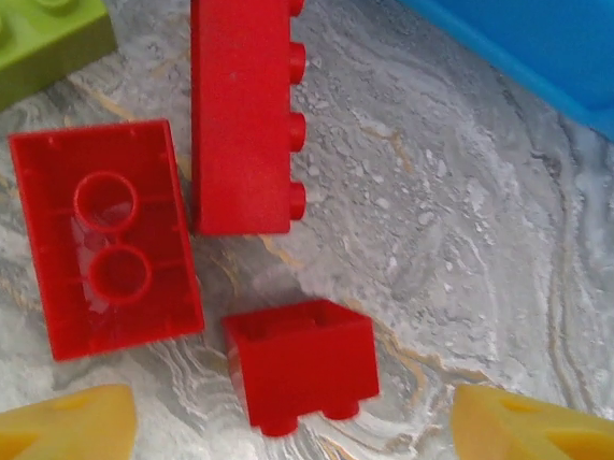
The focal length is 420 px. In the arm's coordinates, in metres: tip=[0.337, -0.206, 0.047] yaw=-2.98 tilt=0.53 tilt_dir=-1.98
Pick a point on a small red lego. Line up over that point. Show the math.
Small red lego: at (302, 365)
Spot straight below the gripper: (291, 407)
Gap right in the image ≈ 0.002 m
Gap up in the image ≈ 0.009 m
Image right, in the arm's axes = (cos(yaw), sin(yaw)) = (cos(-2.98), sin(-2.98)) = (-0.987, -0.161)
Image up, in the arm's axes = (-sin(yaw), cos(yaw)) = (0.161, -0.987)
Move = gap right × image right + gap up × image up = 0.002 × (-0.987, -0.161) + 0.009 × (0.161, -0.987) = (-0.001, -0.009) m
New position = tip + move = (0.337, -0.206) + (-0.001, -0.009) = (0.336, -0.215) m
Distance to move = √((-0.001)² + (-0.009)²) = 0.009 m
Lined up before moving (within 0.02 m)? 0.009 < 0.02, so yes
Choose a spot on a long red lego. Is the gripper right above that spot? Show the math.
Long red lego: at (243, 109)
Spot straight below the gripper: (291, 407)
Gap right in the image ≈ -0.011 m
Gap up in the image ≈ 0.064 m
Image right, in the arm's axes = (cos(yaw), sin(yaw)) = (cos(-2.98), sin(-2.98)) = (-0.987, -0.161)
Image up, in the arm's axes = (-sin(yaw), cos(yaw)) = (0.161, -0.987)
Move = gap right × image right + gap up × image up = -0.011 × (-0.987, -0.161) + 0.064 × (0.161, -0.987) = (0.021, -0.061) m
New position = tip + move = (0.337, -0.206) + (0.021, -0.061) = (0.358, -0.267) m
Distance to move = √(0.021² + (-0.061)²) = 0.065 m
Lined up (within 0.02 m)? 0.065 ≥ 0.02, so no
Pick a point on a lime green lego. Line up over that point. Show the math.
Lime green lego: at (12, 44)
Spot straight below the gripper: (291, 407)
Gap right in the image ≈ -0.057 m
Gap up in the image ≈ 0.077 m
Image right, in the arm's axes = (cos(yaw), sin(yaw)) = (cos(-2.98), sin(-2.98)) = (-0.987, -0.161)
Image up, in the arm's axes = (-sin(yaw), cos(yaw)) = (0.161, -0.987)
Move = gap right × image right + gap up × image up = -0.057 × (-0.987, -0.161) + 0.077 × (0.161, -0.987) = (0.069, -0.067) m
New position = tip + move = (0.337, -0.206) + (0.069, -0.067) = (0.406, -0.273) m
Distance to move = √(0.069² + (-0.067)²) = 0.096 m
Lined up before moving (within 0.02 m)? 0.096 ≥ 0.02, so no
